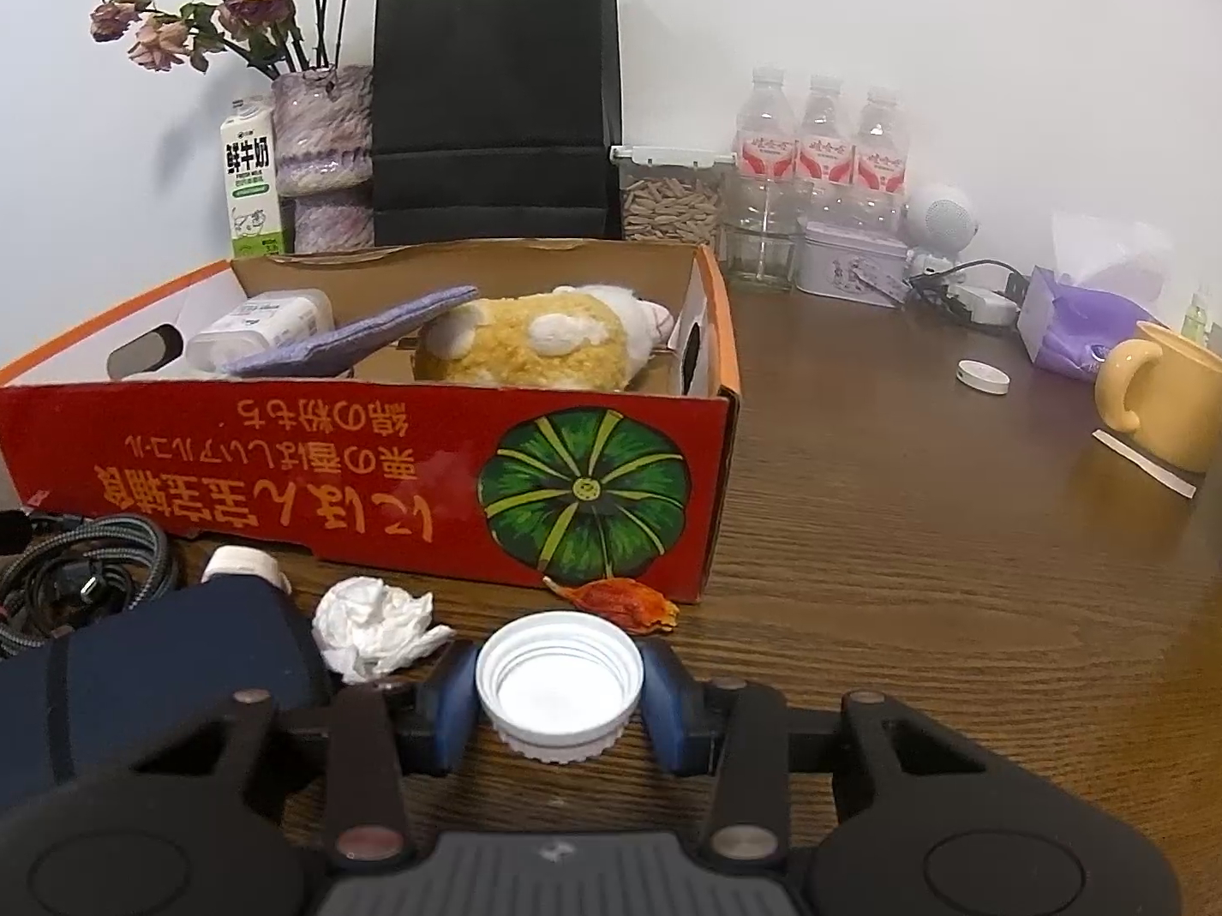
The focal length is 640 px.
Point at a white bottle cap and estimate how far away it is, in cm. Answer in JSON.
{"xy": [559, 684], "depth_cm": 13.3}
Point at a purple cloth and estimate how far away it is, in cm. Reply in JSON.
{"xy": [362, 332], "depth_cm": 22.5}
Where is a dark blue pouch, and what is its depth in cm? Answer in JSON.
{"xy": [113, 692], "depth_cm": 12.4}
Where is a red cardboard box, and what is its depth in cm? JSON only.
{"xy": [353, 469], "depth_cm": 18.6}
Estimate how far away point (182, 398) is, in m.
0.181
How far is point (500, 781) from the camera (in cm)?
14.4
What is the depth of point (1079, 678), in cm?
15.6
